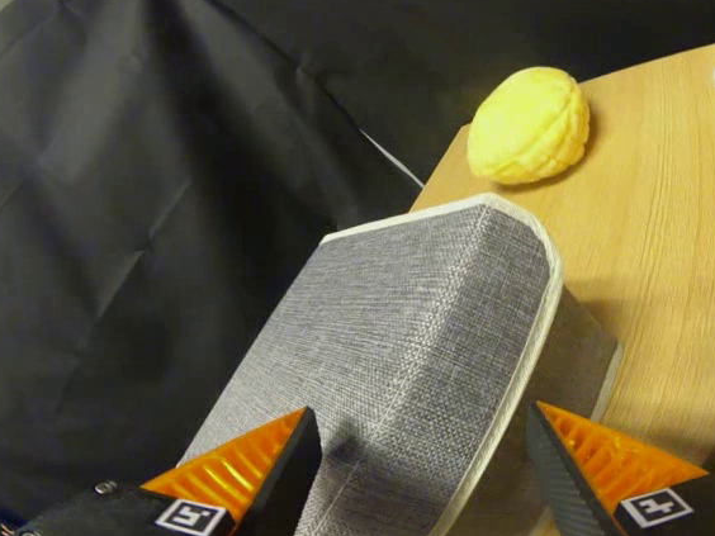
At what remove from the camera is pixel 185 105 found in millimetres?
910

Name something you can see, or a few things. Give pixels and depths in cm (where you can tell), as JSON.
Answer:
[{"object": "yellow lemon-like toy", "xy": [529, 127], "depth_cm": 41.6}, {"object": "grey fabric storage box", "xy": [408, 378]}]

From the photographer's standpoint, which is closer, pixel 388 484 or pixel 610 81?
pixel 388 484

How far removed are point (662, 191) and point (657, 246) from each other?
0.224 feet

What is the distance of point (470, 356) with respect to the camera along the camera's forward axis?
0.512ft

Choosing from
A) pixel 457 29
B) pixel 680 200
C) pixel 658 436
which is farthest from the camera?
pixel 457 29

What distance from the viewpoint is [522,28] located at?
0.61 m

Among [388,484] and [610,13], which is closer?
[388,484]

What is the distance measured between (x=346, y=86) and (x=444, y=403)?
1097 millimetres

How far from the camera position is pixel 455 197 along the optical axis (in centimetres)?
59.1

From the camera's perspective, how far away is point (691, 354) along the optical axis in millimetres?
200

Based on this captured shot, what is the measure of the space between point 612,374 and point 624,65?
0.66 meters

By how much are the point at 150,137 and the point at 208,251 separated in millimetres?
356

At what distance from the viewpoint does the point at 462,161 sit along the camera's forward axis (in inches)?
25.37

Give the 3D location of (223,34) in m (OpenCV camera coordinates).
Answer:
(-0.388, -0.697, 0.909)

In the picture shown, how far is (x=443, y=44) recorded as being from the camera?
2.478ft

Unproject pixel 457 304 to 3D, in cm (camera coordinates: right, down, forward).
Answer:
(3.8, 1.7, 15.8)

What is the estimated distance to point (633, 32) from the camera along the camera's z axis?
0.47 metres
